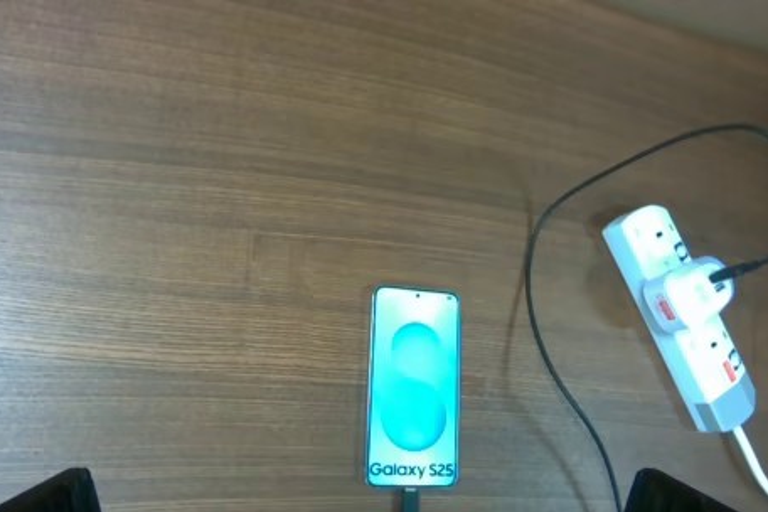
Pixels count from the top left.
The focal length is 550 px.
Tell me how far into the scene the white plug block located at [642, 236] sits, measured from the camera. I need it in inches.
18.6 inches
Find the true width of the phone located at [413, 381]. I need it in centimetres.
6.9 centimetres
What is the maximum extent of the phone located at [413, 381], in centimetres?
14.5 centimetres
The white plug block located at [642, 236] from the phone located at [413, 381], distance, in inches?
9.6 inches
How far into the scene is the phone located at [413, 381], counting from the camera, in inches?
16.1 inches
